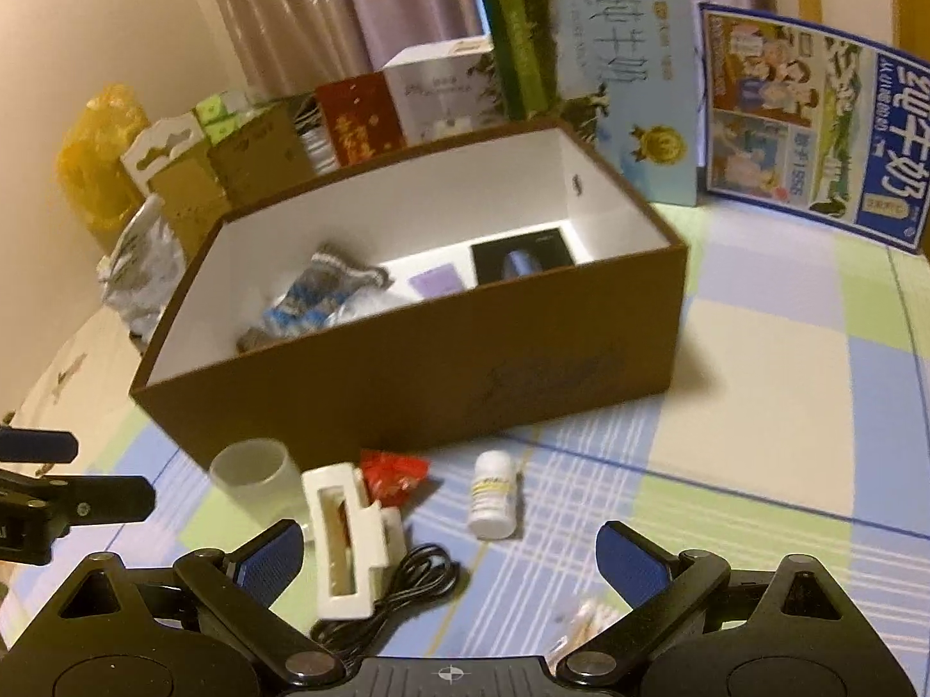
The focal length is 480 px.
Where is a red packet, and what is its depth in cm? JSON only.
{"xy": [397, 477], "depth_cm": 29.1}
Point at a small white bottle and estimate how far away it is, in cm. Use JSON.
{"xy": [492, 493], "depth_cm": 26.6}
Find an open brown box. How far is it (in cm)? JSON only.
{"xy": [425, 378], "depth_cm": 27.2}
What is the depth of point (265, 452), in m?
0.27
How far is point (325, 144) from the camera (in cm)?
132.1
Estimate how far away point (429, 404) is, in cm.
29.0
